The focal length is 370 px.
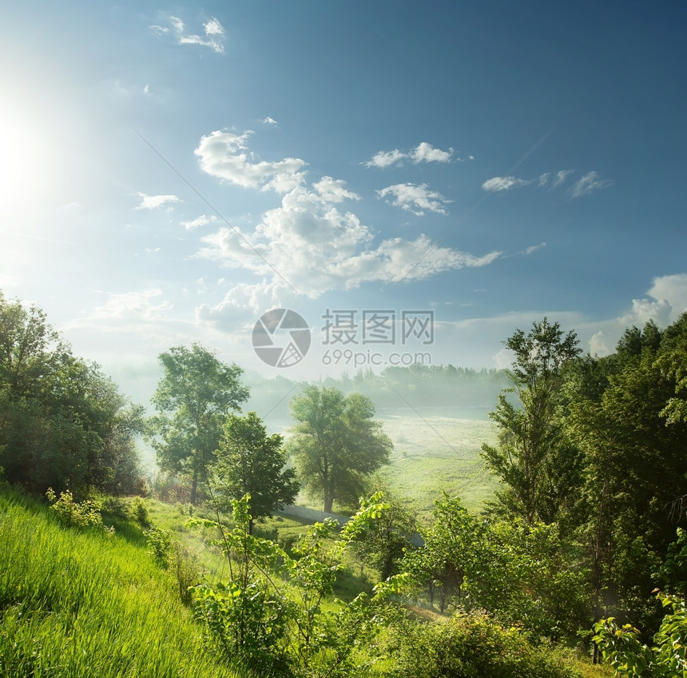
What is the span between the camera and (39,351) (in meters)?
22.1

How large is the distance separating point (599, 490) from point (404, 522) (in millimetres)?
10975

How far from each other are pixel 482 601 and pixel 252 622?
6623mm

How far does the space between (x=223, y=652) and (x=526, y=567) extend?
8.19 metres

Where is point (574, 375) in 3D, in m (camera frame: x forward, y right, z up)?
(35.50, 22.23, -3.49)

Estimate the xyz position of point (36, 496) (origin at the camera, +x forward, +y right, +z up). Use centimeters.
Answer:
(1445, -1202, -614)

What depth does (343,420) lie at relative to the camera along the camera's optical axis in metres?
47.3

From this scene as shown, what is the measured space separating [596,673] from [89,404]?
27.5 meters

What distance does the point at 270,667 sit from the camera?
179 inches

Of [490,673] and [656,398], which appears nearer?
[490,673]

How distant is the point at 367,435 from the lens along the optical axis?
4797 cm

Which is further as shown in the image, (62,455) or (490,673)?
(62,455)

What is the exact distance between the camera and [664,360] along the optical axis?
1512 cm

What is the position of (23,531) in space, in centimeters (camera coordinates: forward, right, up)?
(495, -428, -257)

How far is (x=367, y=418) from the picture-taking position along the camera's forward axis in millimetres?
50594

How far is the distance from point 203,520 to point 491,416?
15.3 metres

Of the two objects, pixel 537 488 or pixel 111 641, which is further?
pixel 537 488

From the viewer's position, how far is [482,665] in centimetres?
589

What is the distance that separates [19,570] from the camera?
3930 mm

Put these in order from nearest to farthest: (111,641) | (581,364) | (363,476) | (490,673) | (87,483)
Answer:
(111,641) < (490,673) < (87,483) < (581,364) < (363,476)

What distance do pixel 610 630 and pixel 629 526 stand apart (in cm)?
1873

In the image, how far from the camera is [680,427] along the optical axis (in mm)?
17609

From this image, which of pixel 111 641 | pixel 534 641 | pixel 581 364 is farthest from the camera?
pixel 581 364
